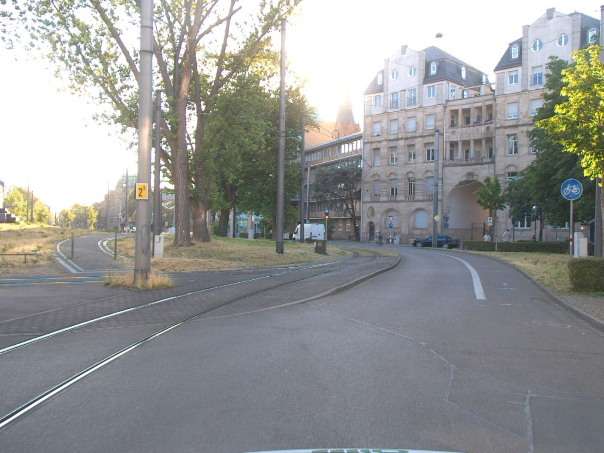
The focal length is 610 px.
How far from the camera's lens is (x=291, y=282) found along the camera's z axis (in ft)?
62.1

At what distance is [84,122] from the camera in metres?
34.6

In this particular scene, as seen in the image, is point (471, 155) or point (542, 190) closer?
point (542, 190)

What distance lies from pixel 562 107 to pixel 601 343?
1072cm

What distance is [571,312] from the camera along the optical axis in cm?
1342

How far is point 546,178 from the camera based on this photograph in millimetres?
41400

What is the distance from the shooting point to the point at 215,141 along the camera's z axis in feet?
121

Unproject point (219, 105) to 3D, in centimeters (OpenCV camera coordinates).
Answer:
(-475, -668, 3558)

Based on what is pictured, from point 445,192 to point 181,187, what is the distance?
5352 cm

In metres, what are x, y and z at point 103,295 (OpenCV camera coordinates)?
(-4.60, 1.53, 14.35)

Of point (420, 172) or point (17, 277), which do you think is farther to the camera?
point (420, 172)

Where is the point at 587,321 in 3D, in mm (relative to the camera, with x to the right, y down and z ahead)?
(5644, 1798, 11844)

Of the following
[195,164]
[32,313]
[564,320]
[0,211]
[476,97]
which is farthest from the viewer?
[476,97]

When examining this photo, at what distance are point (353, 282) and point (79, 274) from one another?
898 cm

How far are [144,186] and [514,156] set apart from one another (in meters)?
61.3

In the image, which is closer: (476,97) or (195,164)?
(195,164)

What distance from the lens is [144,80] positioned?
1591cm

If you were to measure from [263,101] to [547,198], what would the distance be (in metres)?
19.6

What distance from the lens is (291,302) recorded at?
44.5 feet

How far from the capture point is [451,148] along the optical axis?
7803cm

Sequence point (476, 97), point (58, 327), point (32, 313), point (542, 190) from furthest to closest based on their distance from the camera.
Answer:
point (476, 97), point (542, 190), point (32, 313), point (58, 327)

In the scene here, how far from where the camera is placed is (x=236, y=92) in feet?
110

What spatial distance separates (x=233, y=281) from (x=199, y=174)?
17.6 m
